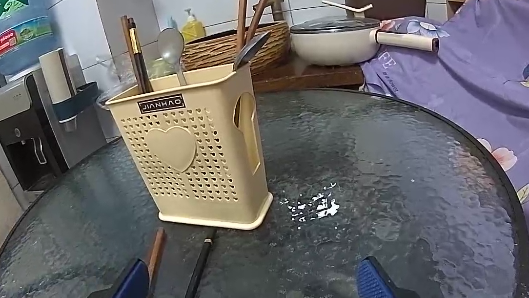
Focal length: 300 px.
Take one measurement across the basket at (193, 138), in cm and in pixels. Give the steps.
True size ≈ 16.8 cm
Edge pixels: (176, 76), (202, 225)
Size in pixels = √((202 - 176)² + (225 - 76)²) = 151 px
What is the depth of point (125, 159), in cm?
55.9
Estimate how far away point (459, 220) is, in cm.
24.7
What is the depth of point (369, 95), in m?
0.584
